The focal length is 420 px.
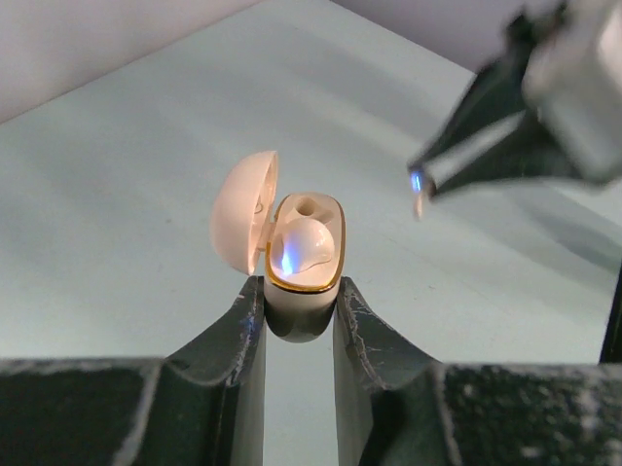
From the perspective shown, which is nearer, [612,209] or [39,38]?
[39,38]

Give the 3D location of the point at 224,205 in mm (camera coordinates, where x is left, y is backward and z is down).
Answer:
(24, -115, -7)

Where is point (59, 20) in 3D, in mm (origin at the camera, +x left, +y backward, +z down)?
(301, -496, -254)

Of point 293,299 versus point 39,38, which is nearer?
point 293,299

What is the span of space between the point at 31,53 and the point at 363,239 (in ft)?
1.47

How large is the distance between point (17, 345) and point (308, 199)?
34.7 cm

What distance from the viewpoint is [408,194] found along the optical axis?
53.7 cm

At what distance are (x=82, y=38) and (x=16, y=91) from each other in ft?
0.35

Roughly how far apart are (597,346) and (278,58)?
58.4cm

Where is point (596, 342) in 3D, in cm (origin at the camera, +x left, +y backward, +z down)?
(-31.0, -45.1, 12.0)

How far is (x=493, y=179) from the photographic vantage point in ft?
0.74

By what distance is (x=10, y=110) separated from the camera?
50.5cm

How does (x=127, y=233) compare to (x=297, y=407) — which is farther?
(x=127, y=233)

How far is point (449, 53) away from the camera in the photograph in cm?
80.4

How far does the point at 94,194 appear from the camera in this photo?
1.504 feet

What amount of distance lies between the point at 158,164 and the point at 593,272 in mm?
545

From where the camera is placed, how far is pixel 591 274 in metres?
0.51

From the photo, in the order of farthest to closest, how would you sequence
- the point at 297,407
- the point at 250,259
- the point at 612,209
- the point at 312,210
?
the point at 612,209 → the point at 297,407 → the point at 312,210 → the point at 250,259

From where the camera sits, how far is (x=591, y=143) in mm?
159

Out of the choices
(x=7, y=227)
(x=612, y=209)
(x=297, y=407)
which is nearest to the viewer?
(x=297, y=407)

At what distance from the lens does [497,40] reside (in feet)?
2.43

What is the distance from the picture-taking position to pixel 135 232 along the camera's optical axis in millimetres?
439

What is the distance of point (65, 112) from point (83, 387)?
1.935ft
